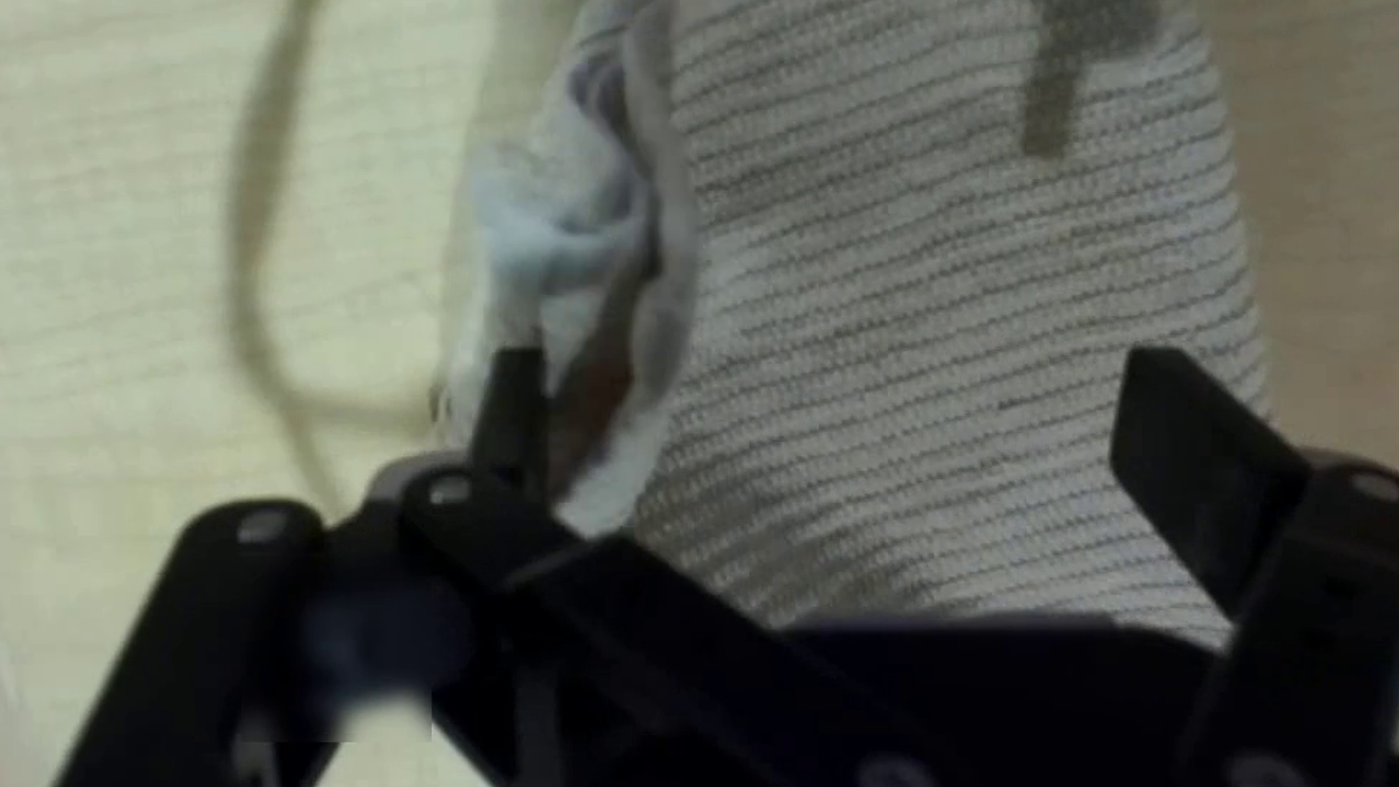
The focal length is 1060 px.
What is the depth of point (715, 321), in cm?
20.8
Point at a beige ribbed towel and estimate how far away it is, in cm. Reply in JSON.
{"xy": [861, 201], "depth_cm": 20.5}
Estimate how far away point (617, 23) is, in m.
0.202
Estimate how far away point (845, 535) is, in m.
0.220
